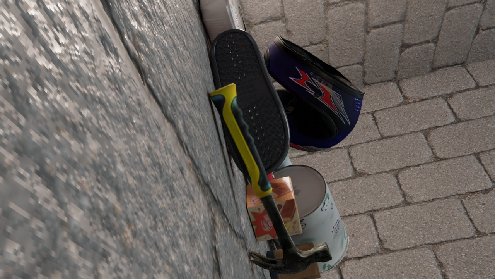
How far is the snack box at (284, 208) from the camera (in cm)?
72.5
